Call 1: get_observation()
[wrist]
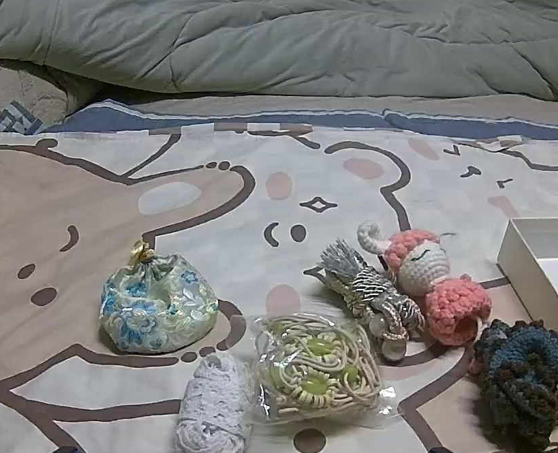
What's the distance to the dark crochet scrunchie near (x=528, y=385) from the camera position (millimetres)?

295 millimetres

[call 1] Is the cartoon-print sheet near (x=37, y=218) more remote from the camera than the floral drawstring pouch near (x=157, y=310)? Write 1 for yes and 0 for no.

1

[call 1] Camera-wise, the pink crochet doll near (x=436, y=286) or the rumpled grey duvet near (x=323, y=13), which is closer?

the pink crochet doll

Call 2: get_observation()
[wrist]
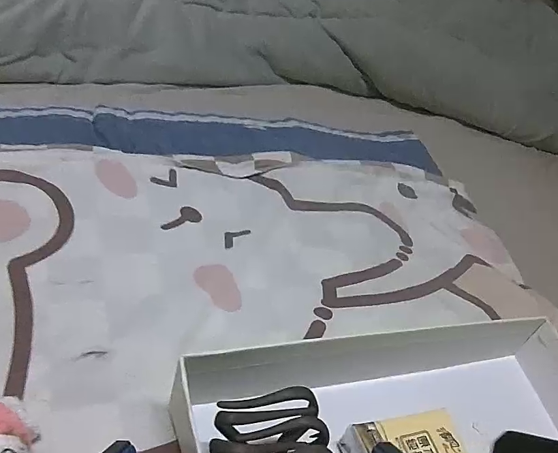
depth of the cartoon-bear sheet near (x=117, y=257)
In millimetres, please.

349 millimetres

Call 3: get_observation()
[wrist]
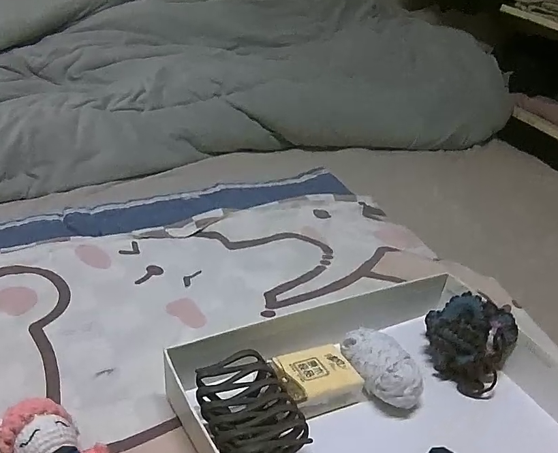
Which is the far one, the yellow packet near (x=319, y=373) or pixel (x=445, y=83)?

pixel (x=445, y=83)

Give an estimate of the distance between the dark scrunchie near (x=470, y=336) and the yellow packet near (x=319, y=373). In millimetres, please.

144 millimetres

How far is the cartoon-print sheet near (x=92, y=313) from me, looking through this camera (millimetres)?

449 millimetres

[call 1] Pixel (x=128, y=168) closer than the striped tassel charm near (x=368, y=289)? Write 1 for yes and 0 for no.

0

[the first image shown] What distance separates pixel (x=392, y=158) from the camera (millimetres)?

607 millimetres

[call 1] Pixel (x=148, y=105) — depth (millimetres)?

759 millimetres

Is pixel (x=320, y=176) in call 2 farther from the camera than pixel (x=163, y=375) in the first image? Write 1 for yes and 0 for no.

1

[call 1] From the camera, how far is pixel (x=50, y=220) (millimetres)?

500 millimetres

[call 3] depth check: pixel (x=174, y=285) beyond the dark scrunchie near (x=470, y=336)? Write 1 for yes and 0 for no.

1

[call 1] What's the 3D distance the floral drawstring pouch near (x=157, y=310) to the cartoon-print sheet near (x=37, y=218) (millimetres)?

224 millimetres

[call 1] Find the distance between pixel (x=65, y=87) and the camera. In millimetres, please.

730 millimetres

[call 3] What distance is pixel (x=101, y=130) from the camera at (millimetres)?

729 millimetres

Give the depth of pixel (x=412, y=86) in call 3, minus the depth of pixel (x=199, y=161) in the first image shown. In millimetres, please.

512 millimetres

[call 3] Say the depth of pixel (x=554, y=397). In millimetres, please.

411 millimetres

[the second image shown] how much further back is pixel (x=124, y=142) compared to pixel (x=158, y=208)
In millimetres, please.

61 millimetres

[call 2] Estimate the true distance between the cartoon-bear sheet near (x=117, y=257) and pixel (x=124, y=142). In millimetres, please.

155 millimetres

